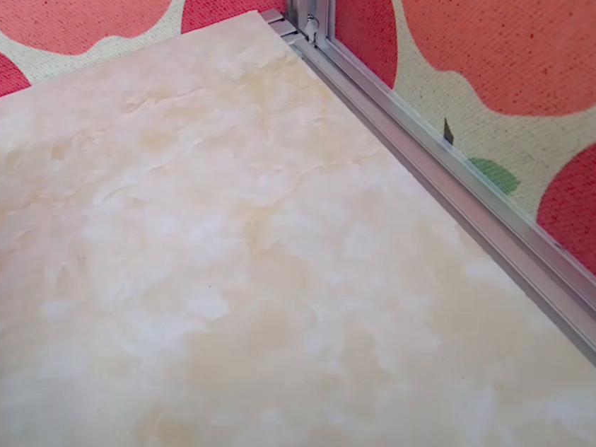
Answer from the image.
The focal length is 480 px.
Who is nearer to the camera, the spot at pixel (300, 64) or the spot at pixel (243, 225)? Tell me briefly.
Closer: the spot at pixel (243, 225)

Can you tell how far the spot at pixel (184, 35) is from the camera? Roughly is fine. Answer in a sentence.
I'd say 41 centimetres.

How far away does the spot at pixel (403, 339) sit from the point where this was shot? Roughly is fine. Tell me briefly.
22 centimetres, roughly.

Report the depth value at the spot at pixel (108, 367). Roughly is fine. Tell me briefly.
20 centimetres.

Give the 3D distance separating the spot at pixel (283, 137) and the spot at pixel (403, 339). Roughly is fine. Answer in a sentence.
It comes to 15 centimetres.

